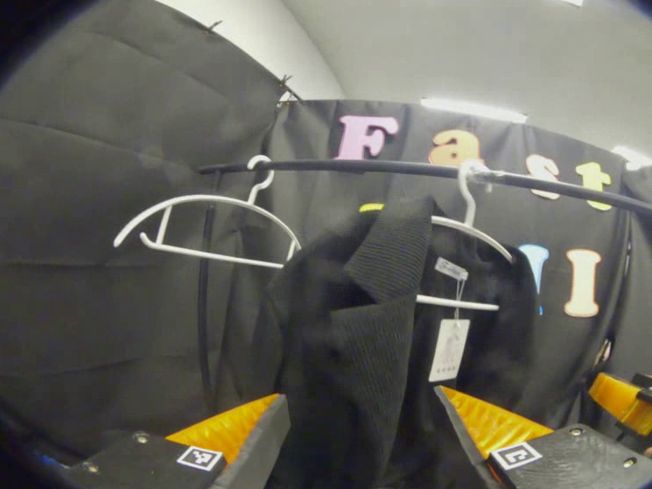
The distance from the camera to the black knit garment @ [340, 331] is 18.3 centimeters.
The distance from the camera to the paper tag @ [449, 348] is 28.6 centimeters.
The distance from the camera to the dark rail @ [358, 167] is 37.5 centimeters.
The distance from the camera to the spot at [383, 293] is 20.0 centimeters.
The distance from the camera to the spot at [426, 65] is 228.8 centimeters.
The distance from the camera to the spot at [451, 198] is 107.1 centimeters.
